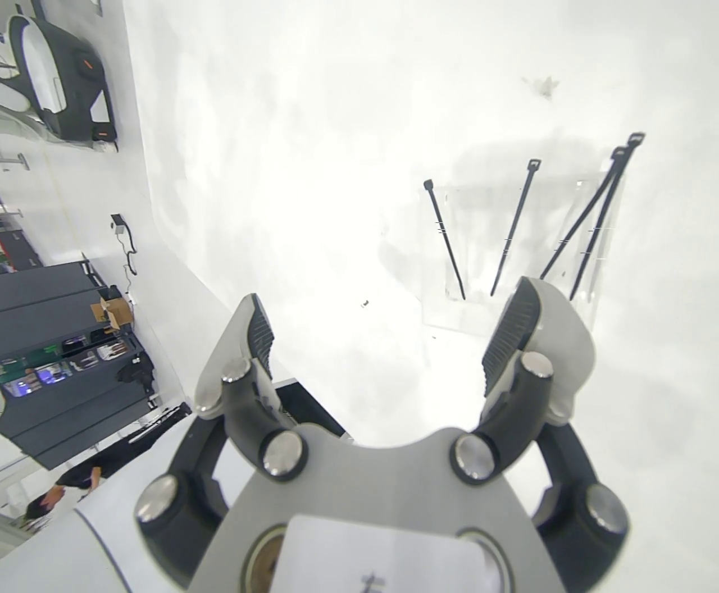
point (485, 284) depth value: 0.185 metres
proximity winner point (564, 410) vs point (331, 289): Point (564, 410)
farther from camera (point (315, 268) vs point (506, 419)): Point (315, 268)
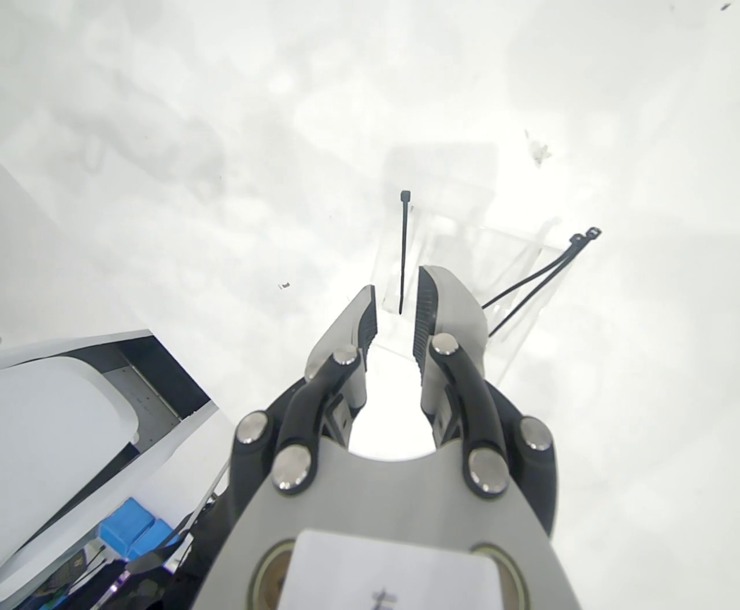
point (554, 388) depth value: 0.181 metres
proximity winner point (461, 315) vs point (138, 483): Point (461, 315)
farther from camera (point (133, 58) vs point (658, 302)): Point (133, 58)
